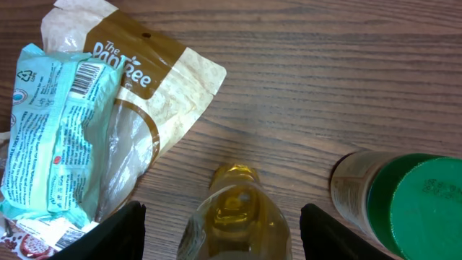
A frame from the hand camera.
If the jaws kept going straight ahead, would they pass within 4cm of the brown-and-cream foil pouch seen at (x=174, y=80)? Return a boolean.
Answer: False
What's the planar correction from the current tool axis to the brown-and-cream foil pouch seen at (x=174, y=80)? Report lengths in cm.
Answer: 4.7cm left; 2.6cm up.
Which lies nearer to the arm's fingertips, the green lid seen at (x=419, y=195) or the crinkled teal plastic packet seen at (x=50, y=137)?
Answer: The green lid.
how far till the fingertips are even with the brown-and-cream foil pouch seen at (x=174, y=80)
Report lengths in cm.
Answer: ~12.7cm.
